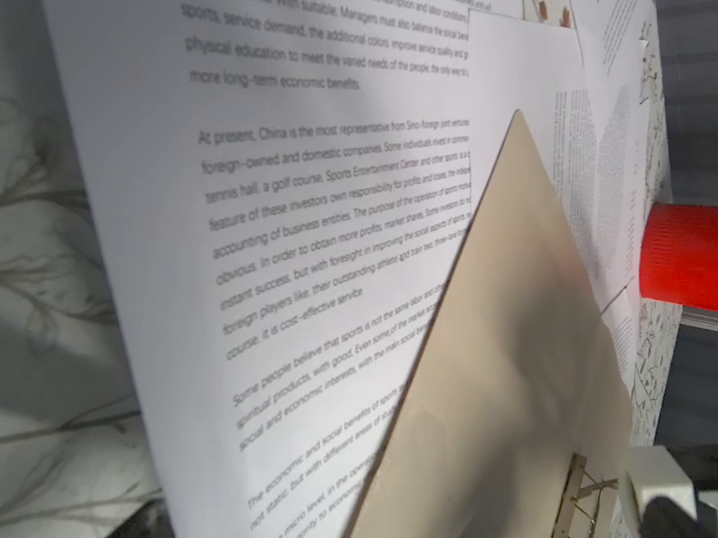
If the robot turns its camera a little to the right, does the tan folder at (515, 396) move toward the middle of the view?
yes
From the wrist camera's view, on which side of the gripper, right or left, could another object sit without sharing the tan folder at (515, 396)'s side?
left
